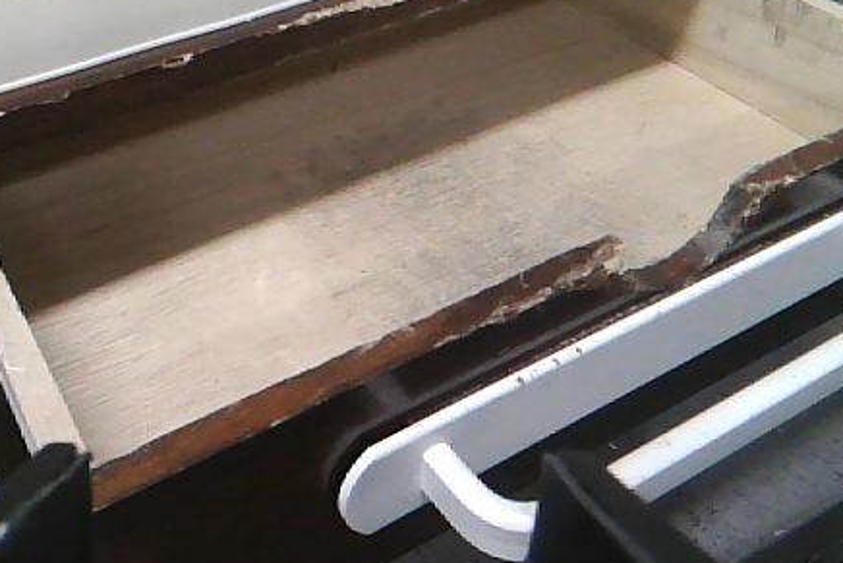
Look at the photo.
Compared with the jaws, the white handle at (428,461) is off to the right.
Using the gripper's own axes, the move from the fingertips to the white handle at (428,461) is 26 mm to the right, 48 mm down and 84 mm forward.
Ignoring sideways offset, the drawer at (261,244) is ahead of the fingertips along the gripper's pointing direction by 216 mm.
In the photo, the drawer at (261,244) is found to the left of the gripper.
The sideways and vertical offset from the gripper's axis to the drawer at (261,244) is 16 mm to the left and 46 mm down.
